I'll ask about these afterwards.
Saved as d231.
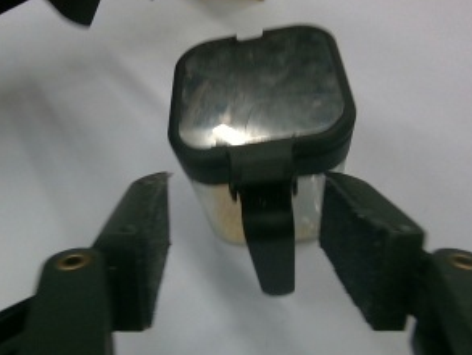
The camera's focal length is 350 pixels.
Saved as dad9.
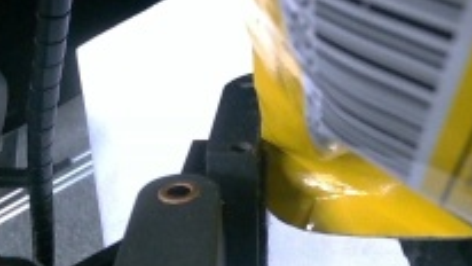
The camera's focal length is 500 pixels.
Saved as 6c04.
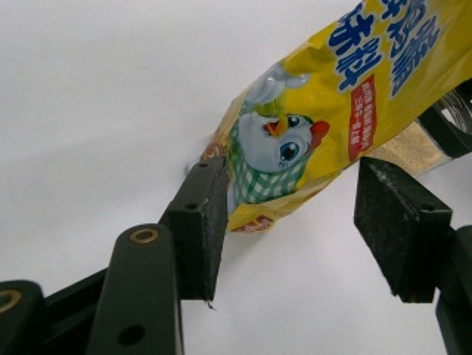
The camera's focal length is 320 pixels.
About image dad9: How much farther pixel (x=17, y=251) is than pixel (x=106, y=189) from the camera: 948 mm.
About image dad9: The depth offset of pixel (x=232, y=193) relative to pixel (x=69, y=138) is -1364 mm.
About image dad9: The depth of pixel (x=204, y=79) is 319 mm.
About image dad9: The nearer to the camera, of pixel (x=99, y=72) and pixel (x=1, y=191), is pixel (x=99, y=72).
